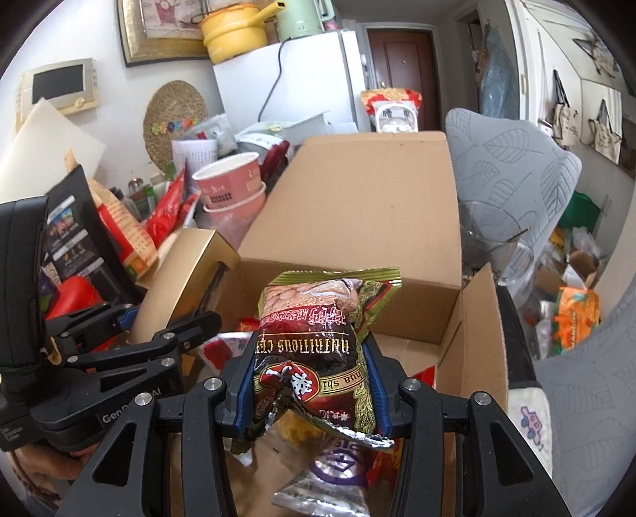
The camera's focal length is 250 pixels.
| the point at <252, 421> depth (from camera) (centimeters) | 7 |
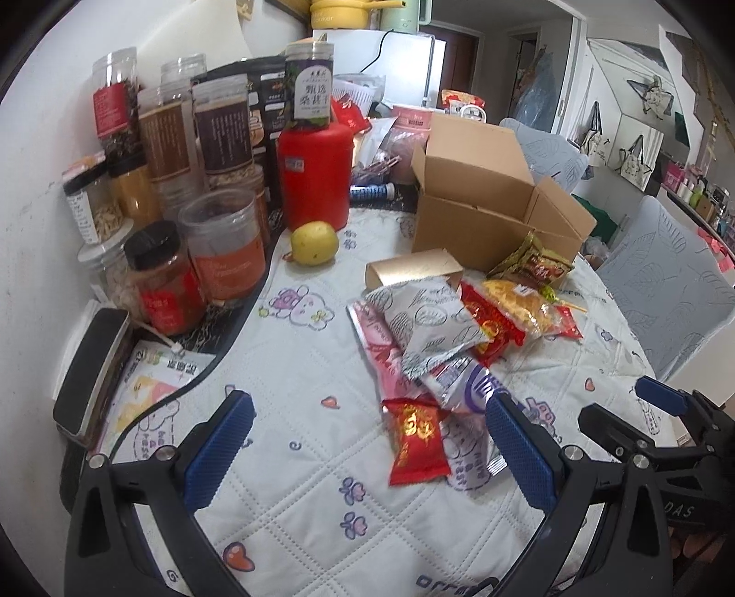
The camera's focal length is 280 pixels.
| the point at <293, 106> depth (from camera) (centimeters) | 26 |
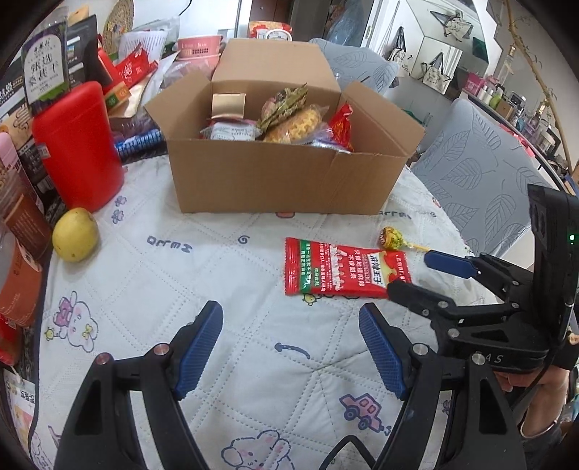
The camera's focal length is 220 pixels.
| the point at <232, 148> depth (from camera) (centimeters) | 16 |
